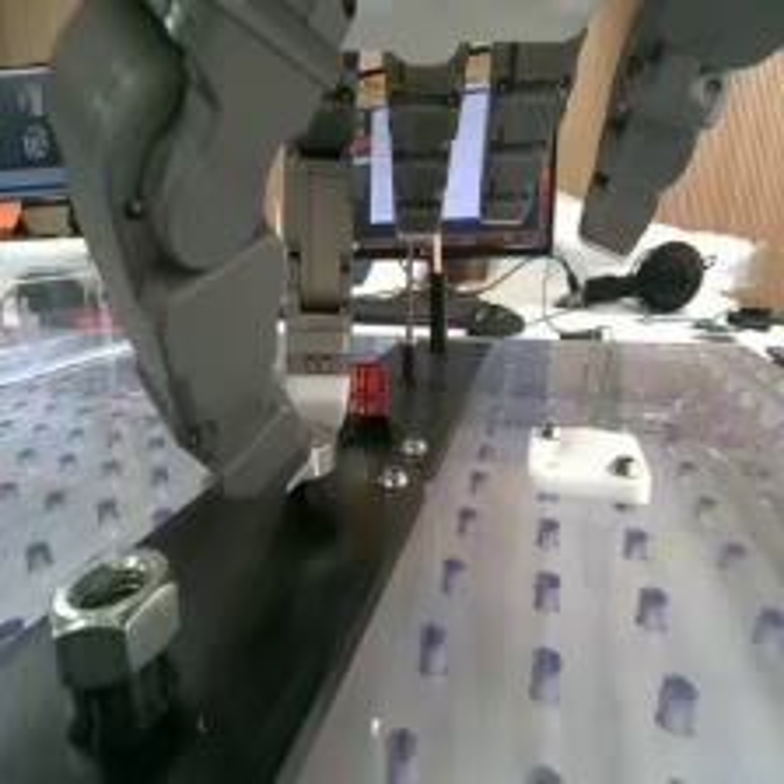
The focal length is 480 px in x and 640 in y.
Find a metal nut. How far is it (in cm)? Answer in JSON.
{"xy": [120, 610], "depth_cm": 7.6}
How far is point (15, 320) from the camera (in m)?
0.38
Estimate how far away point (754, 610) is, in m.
0.11
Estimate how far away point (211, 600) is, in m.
0.11
